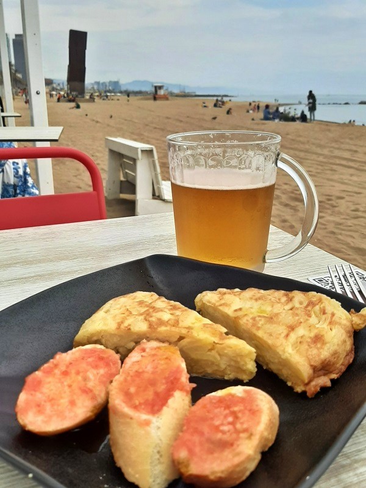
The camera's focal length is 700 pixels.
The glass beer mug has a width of 5 inches.
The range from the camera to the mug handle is 21 inches.
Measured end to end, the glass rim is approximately 3 inches.
